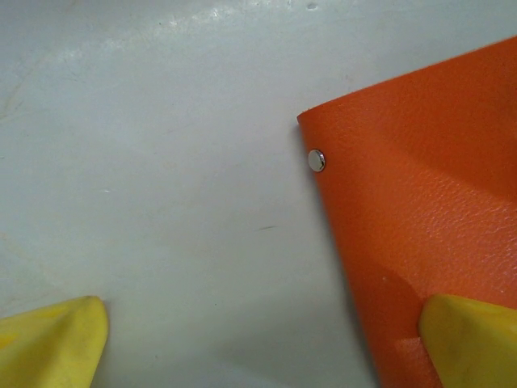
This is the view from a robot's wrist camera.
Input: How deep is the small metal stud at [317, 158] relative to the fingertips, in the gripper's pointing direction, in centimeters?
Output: 1.6
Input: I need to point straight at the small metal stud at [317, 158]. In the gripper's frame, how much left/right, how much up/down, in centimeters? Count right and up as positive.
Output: +1.5, +4.2
